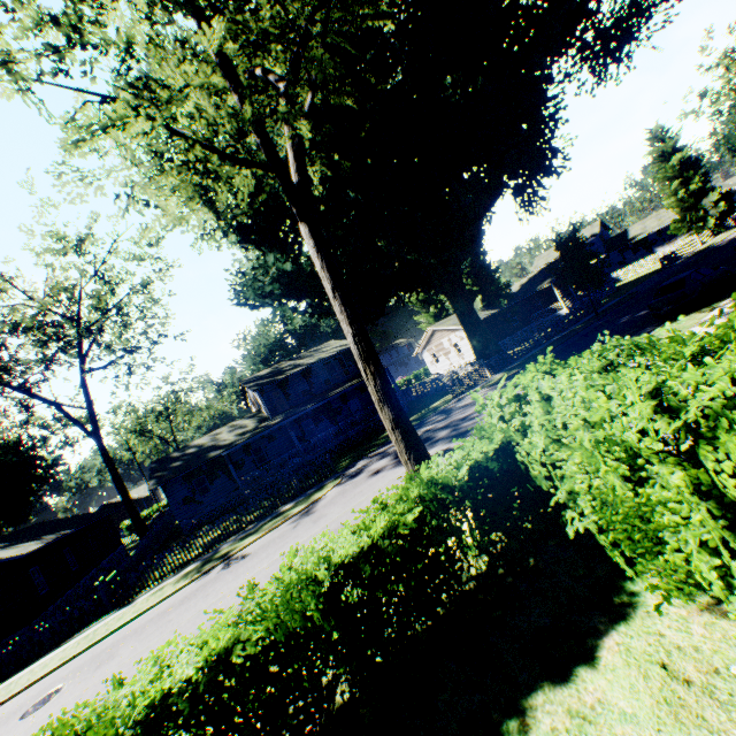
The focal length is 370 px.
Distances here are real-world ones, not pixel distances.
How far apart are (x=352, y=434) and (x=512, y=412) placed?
2549cm

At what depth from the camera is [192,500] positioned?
29.7 m

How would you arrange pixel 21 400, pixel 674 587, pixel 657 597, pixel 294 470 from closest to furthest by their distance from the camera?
pixel 674 587
pixel 657 597
pixel 294 470
pixel 21 400

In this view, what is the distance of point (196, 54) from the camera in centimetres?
672

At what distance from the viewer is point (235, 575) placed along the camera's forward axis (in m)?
13.7

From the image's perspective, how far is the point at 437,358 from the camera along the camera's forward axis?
51969 millimetres

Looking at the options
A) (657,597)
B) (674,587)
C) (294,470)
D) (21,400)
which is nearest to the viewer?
(674,587)

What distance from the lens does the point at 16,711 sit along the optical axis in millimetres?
11734

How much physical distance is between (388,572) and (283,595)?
1478 mm

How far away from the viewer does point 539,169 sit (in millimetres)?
30906

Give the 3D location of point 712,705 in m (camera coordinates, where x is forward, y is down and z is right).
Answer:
(3.39, 3.11, 3.18)

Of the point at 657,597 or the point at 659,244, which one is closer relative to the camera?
the point at 657,597

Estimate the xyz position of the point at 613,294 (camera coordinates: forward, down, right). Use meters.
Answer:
(41.28, -8.19, 27.54)

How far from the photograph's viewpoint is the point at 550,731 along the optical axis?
384cm

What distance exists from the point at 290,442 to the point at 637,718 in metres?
31.6

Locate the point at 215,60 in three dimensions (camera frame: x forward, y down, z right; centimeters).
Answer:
(911, -761, -377)

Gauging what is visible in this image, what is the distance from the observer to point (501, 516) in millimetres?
6133

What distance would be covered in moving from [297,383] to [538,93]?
95.1 ft

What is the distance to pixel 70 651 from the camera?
1459cm

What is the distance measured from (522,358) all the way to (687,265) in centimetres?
1990

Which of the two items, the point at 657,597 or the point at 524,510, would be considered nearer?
the point at 657,597

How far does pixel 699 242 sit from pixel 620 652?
2275 inches
